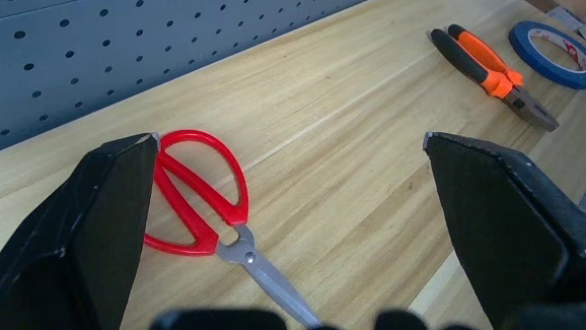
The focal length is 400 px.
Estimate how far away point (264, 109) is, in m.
0.335
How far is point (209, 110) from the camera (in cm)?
32.1
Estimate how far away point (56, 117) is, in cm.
28.4
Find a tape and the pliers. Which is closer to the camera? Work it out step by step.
Tape: pixel (528, 29), depth ≈ 51.0 cm
Pliers: pixel (460, 47), depth ≈ 43.3 cm
Depths: 43.3 < 51.0
Answer: pliers
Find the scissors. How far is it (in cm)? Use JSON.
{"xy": [242, 252], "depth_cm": 25.4}
